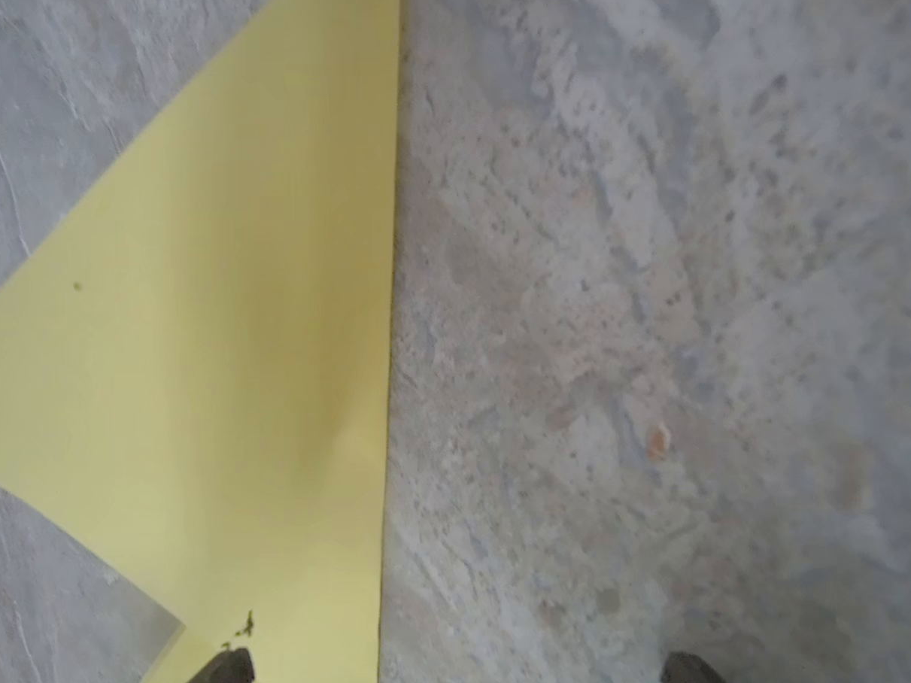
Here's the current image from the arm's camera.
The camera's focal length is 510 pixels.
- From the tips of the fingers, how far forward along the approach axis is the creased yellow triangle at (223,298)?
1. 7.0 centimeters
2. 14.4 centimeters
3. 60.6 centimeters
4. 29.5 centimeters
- 1.
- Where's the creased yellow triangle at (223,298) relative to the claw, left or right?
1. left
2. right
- 1.
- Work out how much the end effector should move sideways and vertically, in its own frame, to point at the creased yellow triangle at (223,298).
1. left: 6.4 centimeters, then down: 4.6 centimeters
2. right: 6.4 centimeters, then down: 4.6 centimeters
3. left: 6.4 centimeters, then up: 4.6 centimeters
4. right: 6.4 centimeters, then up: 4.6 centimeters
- 3.
